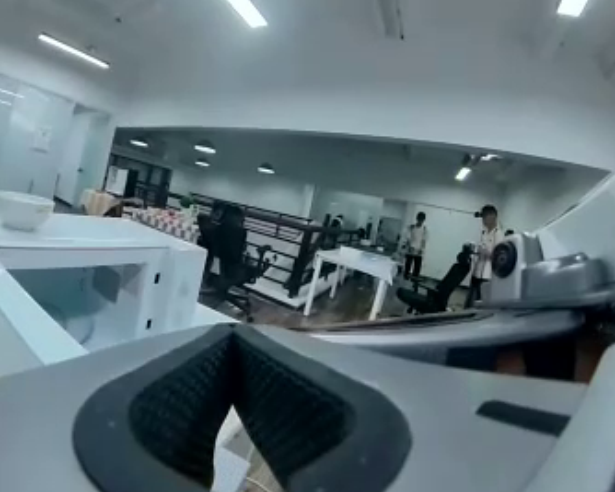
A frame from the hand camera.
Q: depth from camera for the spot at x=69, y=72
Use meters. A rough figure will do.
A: 3.13 m
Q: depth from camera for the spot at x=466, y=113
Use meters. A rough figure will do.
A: 2.75 m
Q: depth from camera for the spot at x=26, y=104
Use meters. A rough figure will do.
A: 2.65 m
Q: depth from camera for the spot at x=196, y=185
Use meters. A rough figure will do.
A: 5.17 m
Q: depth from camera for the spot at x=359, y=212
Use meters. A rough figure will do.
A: 4.87 m
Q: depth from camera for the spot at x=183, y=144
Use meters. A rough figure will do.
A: 4.97 m
